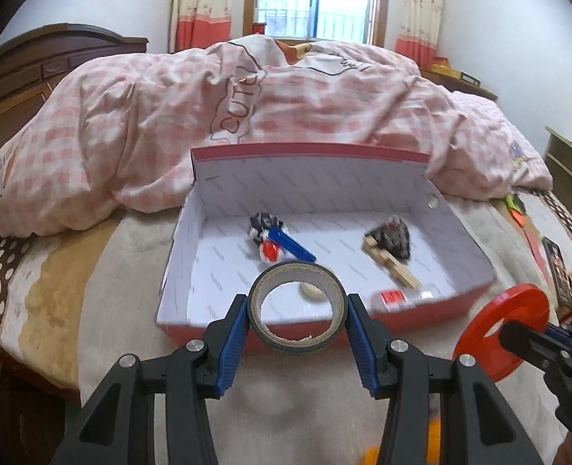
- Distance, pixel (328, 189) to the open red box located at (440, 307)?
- about 0.174 m
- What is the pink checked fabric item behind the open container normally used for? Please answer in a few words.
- Covering a bed
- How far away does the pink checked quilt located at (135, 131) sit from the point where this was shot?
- about 0.248 m
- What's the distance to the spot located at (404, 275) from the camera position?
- about 0.208 m
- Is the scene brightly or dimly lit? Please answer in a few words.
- Brightly lit
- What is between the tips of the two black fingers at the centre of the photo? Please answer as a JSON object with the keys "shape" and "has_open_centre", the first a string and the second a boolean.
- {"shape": "ring", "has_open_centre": true}
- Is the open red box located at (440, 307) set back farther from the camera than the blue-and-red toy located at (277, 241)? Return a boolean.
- false
